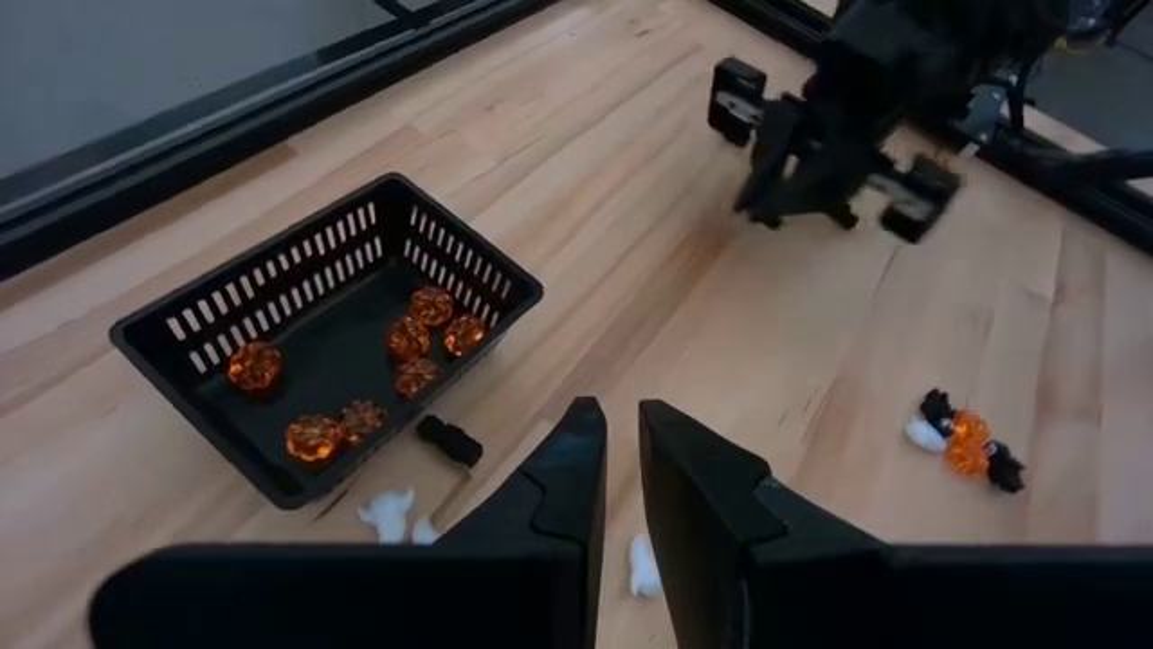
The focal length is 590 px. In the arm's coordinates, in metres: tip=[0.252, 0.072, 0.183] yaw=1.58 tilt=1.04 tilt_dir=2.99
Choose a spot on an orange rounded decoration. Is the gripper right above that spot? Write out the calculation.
Orange rounded decoration: pixel (429, 307)
Going straight down, the gripper lands at: (495, 636)
Gap right in the image ≈ -0.054 m
Gap up in the image ≈ 0.164 m
Image right, in the arm's axes = (cos(yaw), sin(yaw)) = (cos(1.58), sin(1.58)) = (-0.009, 1.000)
Image up, in the arm's axes = (-sin(yaw), cos(yaw)) = (-1.000, -0.009)
Move = gap right × image right + gap up × image up = -0.054 × (-0.009, 1.000) + 0.164 × (-1.000, -0.009) = (-0.164, -0.055) m
Goal = tip + move = (0.252, 0.072) + (-0.164, -0.055) = (0.088, 0.017) m
Length of the move = √((-0.164)² + (-0.055)²) = 0.173 m
Lined up (within 0.02 m)? 0.173 ≥ 0.02, so no
